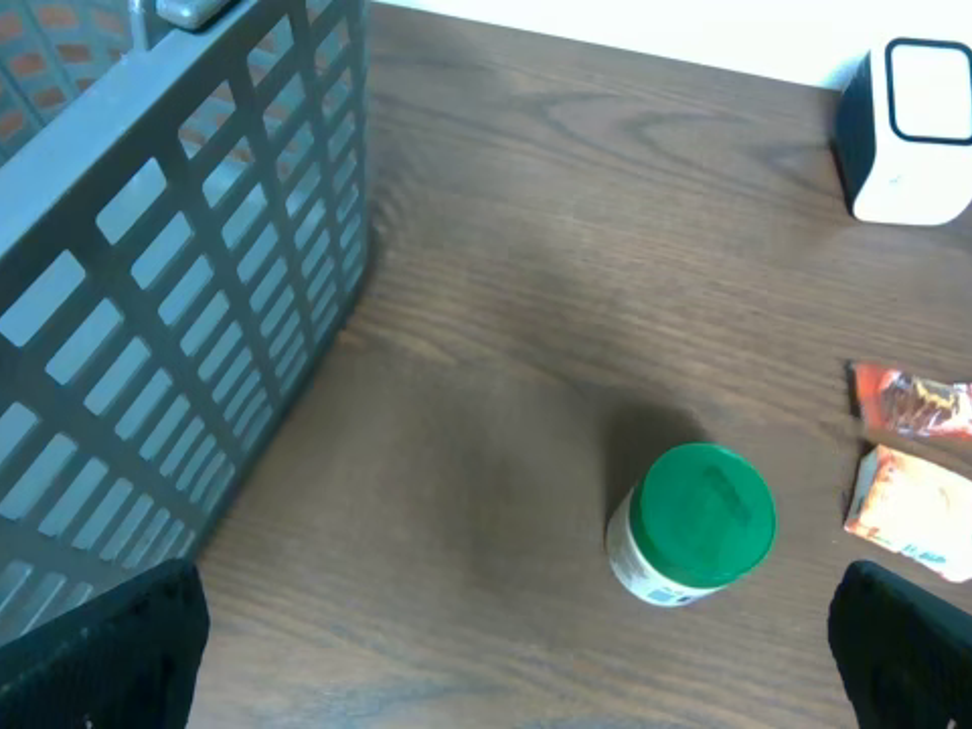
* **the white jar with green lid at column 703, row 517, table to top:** 8.5 centimetres.
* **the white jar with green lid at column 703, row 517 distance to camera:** 31.0 centimetres.
